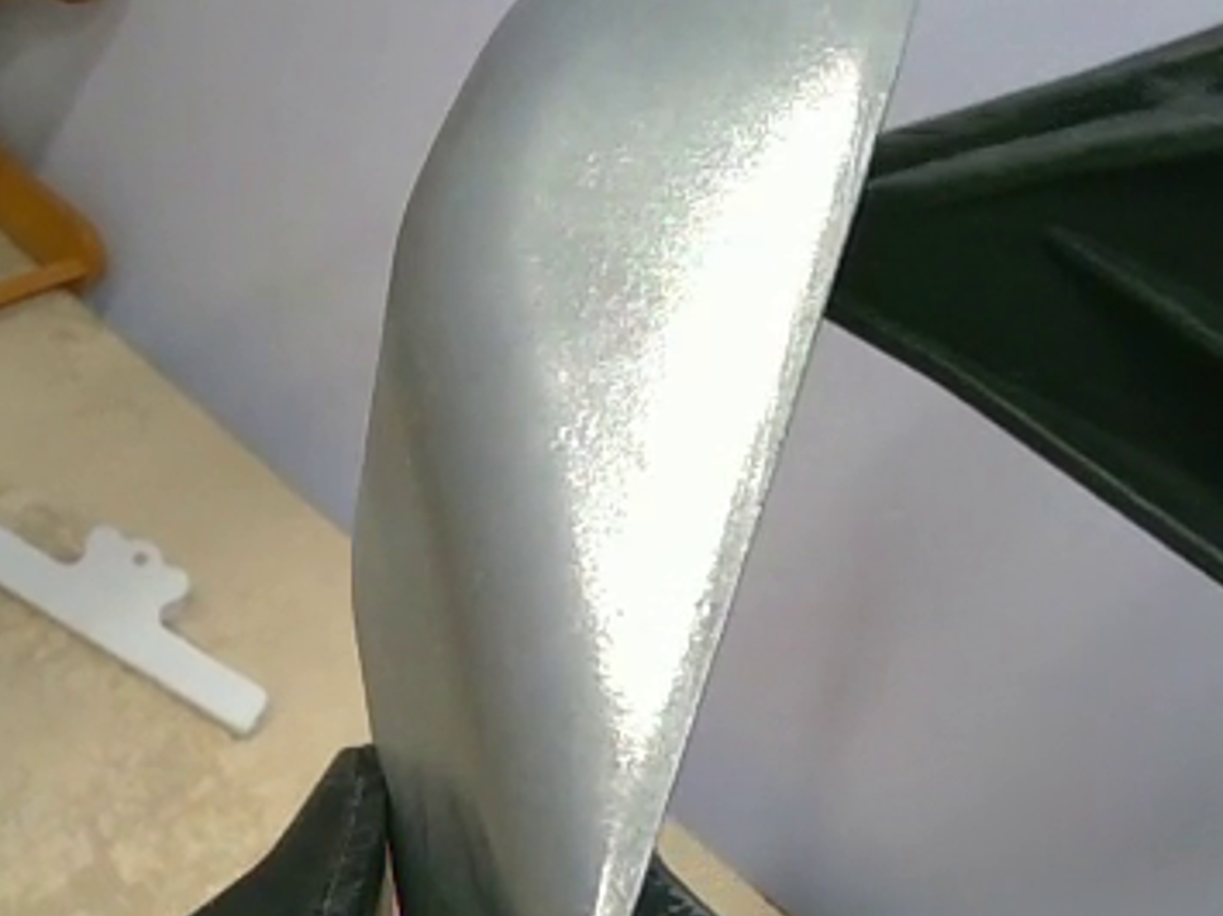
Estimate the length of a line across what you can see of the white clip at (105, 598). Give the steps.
Actual span ~ 4.5 cm
Opposite edges: (84, 635), (141, 541)
Span in pixels = sqrt((141 - 84)**2 + (635 - 541)**2) = 110 px
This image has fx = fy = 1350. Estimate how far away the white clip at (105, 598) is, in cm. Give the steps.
Depth = focal length * actual span / span in pixels = 1350 * 4.5 / 110 = 55.2 cm
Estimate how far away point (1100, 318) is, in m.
0.17
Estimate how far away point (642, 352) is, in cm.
10.0
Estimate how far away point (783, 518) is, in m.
0.56
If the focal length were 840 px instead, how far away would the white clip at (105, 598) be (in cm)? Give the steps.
Depth = focal length * actual span / span in pixels = 840 * 4.5 / 110 = 34.4 cm
